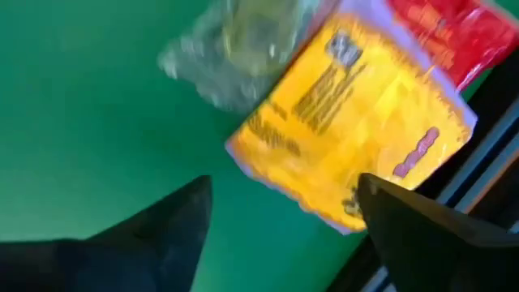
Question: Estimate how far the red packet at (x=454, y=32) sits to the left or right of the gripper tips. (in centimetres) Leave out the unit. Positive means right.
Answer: +6.3

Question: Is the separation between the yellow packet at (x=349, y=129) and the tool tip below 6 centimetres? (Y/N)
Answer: Y

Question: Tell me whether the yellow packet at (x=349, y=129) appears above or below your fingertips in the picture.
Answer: above

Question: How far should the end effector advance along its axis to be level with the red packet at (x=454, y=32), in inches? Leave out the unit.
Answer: 0.5

